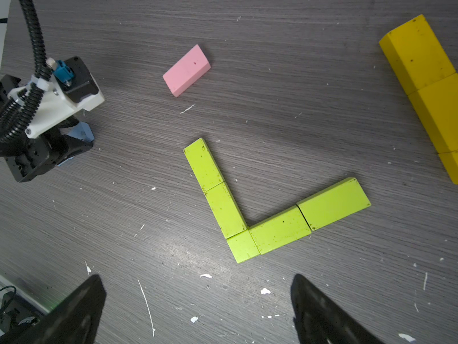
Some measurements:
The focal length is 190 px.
Along the hand's own axes, what displacement gets it to the pink block? Tell me briefly.
Answer: The pink block is 15 mm to the left, 91 mm up and 218 mm forward.
